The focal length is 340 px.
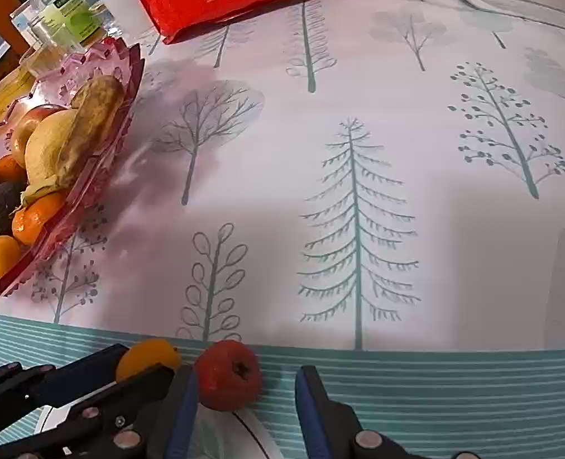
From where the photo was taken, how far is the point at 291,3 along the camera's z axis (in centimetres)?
33.0

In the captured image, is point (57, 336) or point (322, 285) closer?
point (322, 285)

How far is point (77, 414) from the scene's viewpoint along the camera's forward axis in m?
0.099

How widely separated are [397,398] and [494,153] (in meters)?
0.159

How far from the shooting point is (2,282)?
0.447 ft

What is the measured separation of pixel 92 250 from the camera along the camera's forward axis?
0.738ft

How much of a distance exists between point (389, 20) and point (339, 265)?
257 millimetres

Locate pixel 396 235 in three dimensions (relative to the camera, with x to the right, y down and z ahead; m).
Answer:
(0.061, 0.002, 0.175)

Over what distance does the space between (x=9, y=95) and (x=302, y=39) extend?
0.494 metres

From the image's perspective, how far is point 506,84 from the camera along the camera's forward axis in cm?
21.0

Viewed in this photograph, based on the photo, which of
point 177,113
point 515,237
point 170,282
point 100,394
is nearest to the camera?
point 100,394

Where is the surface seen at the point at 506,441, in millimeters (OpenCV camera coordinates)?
(111, 92, 112)

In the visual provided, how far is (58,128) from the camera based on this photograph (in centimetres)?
20.2

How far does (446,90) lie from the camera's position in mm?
217

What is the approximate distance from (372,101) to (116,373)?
9.25 inches

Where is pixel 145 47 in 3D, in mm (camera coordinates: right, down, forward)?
(-165, -243, 371)

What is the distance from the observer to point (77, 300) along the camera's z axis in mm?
207

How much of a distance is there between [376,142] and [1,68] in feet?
5.552

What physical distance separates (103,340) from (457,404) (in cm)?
20.7

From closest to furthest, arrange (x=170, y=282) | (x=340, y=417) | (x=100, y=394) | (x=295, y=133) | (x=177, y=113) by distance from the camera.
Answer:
1. (x=340, y=417)
2. (x=100, y=394)
3. (x=170, y=282)
4. (x=295, y=133)
5. (x=177, y=113)

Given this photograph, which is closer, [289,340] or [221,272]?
[289,340]

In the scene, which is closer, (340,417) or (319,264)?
(340,417)

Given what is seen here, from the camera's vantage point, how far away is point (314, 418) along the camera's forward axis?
0.087m
